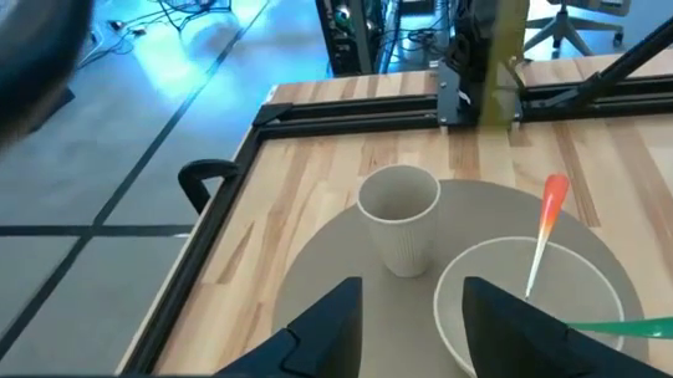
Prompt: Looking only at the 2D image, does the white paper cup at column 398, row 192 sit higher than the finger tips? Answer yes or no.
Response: yes

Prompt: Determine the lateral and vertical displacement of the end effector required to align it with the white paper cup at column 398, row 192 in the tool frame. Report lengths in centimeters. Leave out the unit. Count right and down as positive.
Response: [1.1, 5.9]

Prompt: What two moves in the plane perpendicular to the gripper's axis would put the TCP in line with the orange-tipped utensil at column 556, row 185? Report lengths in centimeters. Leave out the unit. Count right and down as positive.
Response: [15.6, 3.6]

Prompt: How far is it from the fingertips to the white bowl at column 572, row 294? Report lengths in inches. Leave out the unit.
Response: 12.1

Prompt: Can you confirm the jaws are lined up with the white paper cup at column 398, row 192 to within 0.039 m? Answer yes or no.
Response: no

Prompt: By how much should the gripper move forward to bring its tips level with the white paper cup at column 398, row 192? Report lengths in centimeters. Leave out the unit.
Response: 33.2

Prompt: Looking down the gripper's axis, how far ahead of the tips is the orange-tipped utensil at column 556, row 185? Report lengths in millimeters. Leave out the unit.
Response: 271

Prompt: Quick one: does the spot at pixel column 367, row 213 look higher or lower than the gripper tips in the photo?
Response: higher

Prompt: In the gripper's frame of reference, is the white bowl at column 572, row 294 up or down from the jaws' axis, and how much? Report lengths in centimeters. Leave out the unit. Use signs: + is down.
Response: 12.6

